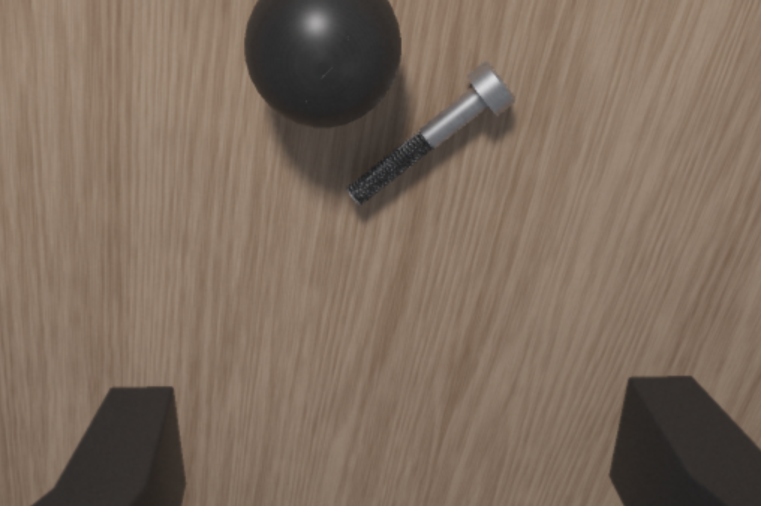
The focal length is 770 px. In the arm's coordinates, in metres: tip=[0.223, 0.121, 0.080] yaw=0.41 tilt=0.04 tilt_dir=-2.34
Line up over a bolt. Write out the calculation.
Bolt: at (436, 130)
Spot straight below the gripper: (366, 106)
Error right in the image ≈ 0.021 m
Error up in the image ≈ -0.005 m
Image right, in the arm's axes = (cos(yaw), sin(yaw)) = (cos(0.41), sin(0.41)) = (0.917, 0.399)
Image up, in the arm's axes = (-sin(yaw), cos(yaw)) = (-0.399, 0.917)
Move = error right × image right + error up × image up = 0.021 × (0.917, 0.399) + (-0.005) × (-0.399, 0.917) = (0.021, 0.004) m
New position = tip + move = (0.223, 0.121) + (0.021, 0.004) = (0.244, 0.125) m
Length of the move = √(0.021² + 0.004²) = 0.021 m
Lined up before moving (within 0.02 m)? 0.021 ≥ 0.02, so no
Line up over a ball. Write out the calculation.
Ball: at (322, 57)
Spot straight below the gripper: (366, 106)
Error right in the image ≈ -0.012 m
Error up in the image ≈ 0.025 m
Image right, in the arm's axes = (cos(yaw), sin(yaw)) = (cos(0.41), sin(0.41)) = (0.917, 0.399)
Image up, in the arm's axes = (-sin(yaw), cos(yaw)) = (-0.399, 0.917)
Move = error right × image right + error up × image up = -0.012 × (0.917, 0.399) + 0.025 × (-0.399, 0.917) = (-0.021, 0.018) m
New position = tip + move = (0.223, 0.121) + (-0.021, 0.018) = (0.202, 0.139) m
Length of the move = √((-0.021)² + 0.018²) = 0.028 m
Lined up before moving (within 0.02 m)? 0.028 ≥ 0.02, so no
